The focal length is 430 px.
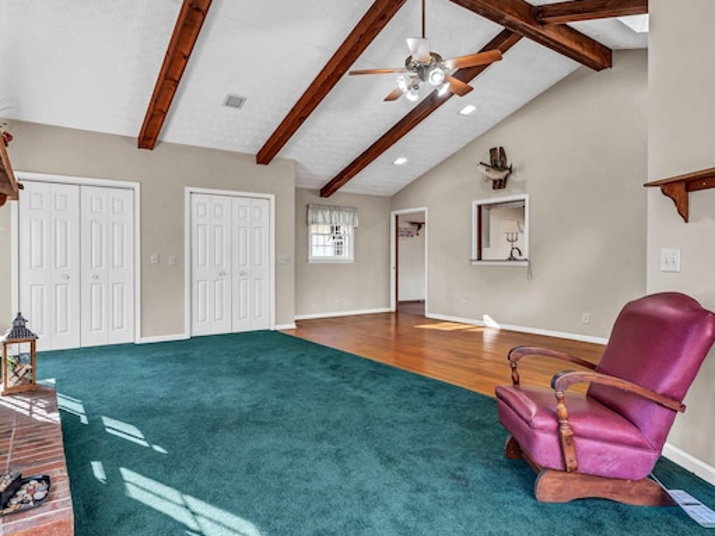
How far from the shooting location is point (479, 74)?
537 centimetres

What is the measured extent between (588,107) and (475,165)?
183cm

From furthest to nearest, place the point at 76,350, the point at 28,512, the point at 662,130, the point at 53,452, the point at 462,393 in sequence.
the point at 76,350 → the point at 462,393 → the point at 662,130 → the point at 53,452 → the point at 28,512

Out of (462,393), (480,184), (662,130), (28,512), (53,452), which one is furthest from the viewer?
(480,184)

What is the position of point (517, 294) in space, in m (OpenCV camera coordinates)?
(2.38, 0.40, 6.46)

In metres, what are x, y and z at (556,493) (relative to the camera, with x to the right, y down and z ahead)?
(0.89, 1.02, 1.95)

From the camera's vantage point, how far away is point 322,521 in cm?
181

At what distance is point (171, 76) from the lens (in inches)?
167

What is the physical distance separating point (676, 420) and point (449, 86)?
122 inches

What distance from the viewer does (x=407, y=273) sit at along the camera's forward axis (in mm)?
10277

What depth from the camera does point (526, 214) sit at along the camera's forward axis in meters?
6.26

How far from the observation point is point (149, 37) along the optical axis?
3945 mm

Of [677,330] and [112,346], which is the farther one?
[112,346]

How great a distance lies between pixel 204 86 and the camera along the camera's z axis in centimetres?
474

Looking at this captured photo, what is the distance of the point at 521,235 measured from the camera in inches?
263

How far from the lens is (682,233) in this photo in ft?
7.68

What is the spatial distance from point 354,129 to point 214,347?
11.7 feet

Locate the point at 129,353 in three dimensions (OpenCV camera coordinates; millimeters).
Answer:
(-2637, 986, 4863)

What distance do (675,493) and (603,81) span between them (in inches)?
197

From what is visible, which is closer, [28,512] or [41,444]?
[28,512]

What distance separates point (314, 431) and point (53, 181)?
4.48 meters

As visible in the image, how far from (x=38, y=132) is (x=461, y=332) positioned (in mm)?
6001
